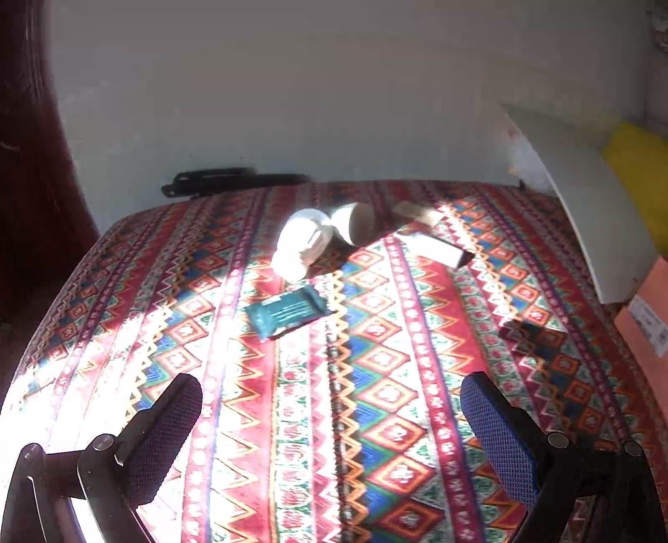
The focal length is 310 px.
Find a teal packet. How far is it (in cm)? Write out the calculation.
Location: (287, 314)
Edges: (251, 327), (320, 296)
Span in pixels = √((320 - 251)² + (327 - 296)²) = 76 px
Actual span ≈ 8.7 cm
Distance = focal length × actual span / span in pixels = 310 × 8.7 / 76 = 35.5 cm
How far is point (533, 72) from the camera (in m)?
0.489
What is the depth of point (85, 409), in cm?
23.9
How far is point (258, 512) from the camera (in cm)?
18.9
